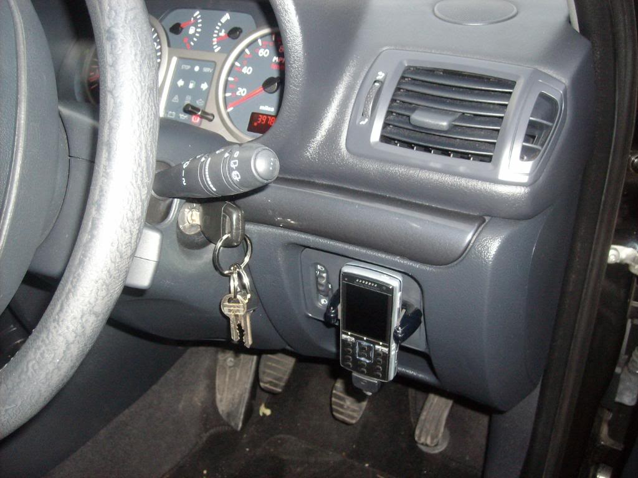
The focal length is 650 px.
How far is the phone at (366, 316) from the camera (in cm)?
55.8
